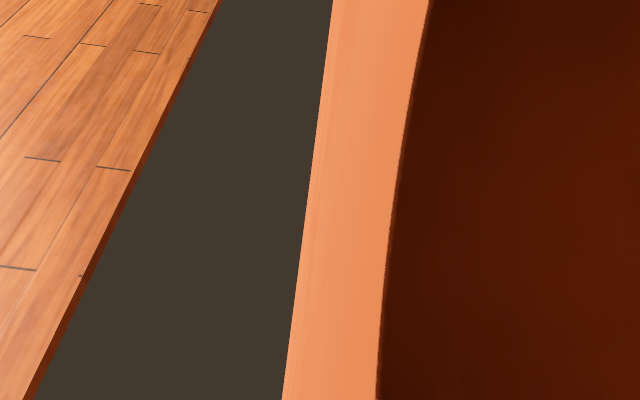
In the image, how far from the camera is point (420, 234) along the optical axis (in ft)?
1.266

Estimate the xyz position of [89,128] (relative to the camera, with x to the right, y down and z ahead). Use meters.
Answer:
(-0.914, -0.284, 1.732)

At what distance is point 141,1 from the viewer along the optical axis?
238.8 cm

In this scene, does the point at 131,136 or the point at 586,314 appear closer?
the point at 586,314

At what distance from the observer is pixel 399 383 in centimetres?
39.1

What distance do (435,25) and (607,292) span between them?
1.149ft

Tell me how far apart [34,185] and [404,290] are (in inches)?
61.23

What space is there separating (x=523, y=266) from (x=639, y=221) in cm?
7.1

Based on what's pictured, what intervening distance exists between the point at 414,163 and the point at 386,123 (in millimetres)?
430

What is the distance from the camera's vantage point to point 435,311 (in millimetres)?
319

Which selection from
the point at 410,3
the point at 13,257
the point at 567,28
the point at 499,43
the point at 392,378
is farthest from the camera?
the point at 13,257

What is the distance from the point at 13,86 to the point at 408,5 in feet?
7.489

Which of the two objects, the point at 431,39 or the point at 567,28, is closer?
the point at 567,28

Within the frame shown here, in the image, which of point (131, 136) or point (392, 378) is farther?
point (131, 136)

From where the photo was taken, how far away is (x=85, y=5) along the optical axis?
2.302 meters

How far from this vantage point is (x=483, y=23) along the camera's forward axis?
0.297m

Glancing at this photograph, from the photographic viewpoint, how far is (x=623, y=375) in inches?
5.30

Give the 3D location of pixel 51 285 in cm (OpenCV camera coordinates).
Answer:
(-80.1, 25.5, 130.2)

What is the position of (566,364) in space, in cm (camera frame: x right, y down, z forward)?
(9.2, 6.1, 16.3)

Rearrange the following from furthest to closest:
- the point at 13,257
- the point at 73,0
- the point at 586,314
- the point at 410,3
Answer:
the point at 73,0 → the point at 13,257 → the point at 586,314 → the point at 410,3

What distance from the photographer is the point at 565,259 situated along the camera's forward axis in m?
0.172

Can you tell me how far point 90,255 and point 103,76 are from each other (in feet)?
3.124

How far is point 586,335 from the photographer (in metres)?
0.154
